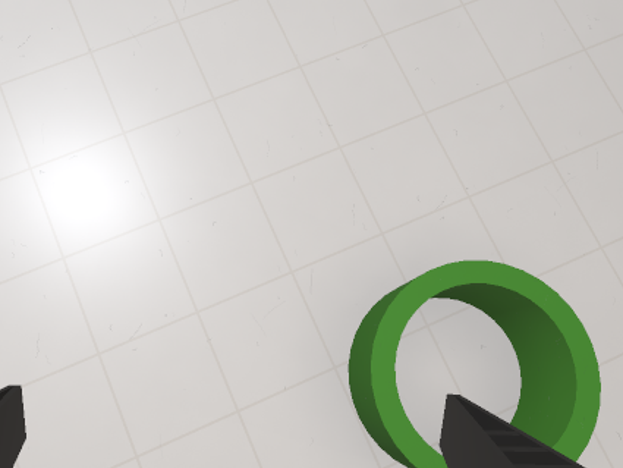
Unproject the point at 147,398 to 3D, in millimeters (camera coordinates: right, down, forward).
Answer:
(-79, 79, 274)

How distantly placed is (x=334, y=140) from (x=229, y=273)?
0.302 ft

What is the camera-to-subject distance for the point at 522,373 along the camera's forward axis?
0.299m

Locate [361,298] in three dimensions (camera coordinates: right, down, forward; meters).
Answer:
(0.025, 0.033, 0.300)

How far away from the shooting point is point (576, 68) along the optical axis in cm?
34.8

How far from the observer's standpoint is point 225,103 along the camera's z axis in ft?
1.035

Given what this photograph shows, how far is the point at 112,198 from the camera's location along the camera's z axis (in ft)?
0.967

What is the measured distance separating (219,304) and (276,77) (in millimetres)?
129

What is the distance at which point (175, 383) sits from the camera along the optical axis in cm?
27.7

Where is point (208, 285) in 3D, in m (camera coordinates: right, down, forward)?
(-0.052, 0.026, 0.291)

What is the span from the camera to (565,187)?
329mm

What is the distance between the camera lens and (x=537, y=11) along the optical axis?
35.4 cm

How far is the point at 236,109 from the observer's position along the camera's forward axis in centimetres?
31.6

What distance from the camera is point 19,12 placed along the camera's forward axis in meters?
0.313
